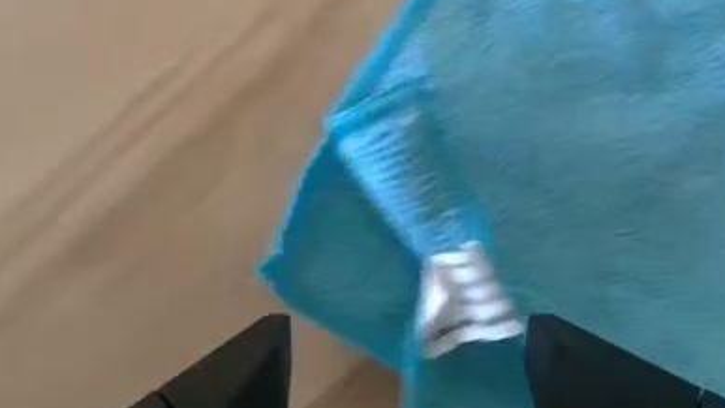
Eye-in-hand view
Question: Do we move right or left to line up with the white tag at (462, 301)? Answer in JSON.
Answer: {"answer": "right"}

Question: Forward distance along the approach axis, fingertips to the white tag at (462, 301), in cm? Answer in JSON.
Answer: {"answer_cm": 1.9}

